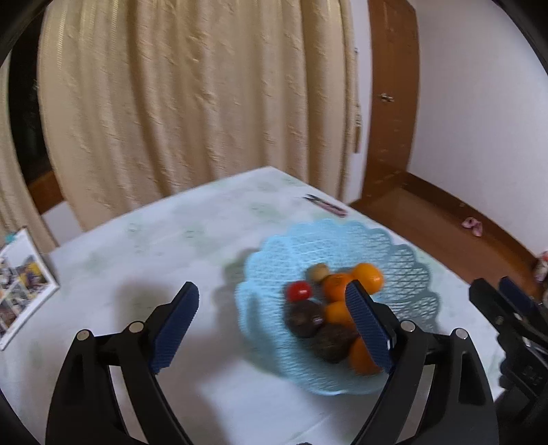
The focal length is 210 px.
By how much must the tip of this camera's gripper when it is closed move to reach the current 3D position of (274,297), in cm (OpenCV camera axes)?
(0.3, 4.7, 10.1)

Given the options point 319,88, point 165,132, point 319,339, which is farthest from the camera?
point 319,88

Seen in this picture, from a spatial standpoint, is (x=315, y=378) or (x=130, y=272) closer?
(x=315, y=378)

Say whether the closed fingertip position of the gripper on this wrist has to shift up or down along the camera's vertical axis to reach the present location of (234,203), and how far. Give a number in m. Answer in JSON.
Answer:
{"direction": "up", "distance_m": 0.081}

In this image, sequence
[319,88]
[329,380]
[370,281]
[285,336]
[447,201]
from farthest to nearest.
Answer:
[447,201], [319,88], [370,281], [285,336], [329,380]

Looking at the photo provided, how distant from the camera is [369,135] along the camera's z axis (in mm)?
1250

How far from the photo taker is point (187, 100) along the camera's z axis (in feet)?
1.742

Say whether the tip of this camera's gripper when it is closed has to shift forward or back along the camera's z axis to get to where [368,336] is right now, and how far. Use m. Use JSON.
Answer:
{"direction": "back", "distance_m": 0.053}

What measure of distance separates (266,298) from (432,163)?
2.380 m

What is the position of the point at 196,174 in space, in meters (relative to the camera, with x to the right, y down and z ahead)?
(-0.267, -0.181, 0.691)

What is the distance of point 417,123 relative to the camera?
1.639 meters

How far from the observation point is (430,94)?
136.1 centimetres

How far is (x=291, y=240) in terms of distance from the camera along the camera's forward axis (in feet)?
0.872

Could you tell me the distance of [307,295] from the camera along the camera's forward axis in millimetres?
226

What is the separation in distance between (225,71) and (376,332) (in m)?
0.777

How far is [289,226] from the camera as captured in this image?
359 mm

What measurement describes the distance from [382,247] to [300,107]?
0.667m

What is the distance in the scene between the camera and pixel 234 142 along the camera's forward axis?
2.404 feet

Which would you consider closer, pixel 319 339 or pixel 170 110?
pixel 319 339

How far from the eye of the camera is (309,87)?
72.6 cm

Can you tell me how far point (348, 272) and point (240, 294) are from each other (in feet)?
0.452

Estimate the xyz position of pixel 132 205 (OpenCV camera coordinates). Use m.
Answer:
(-0.413, -0.060, 0.520)

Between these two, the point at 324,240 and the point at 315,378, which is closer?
the point at 315,378

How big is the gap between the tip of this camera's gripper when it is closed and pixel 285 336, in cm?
10.4

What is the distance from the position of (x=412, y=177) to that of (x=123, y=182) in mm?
2538

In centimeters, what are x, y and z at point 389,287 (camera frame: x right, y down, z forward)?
(14.7, 7.7, 22.6)

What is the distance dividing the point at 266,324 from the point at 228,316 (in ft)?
0.193
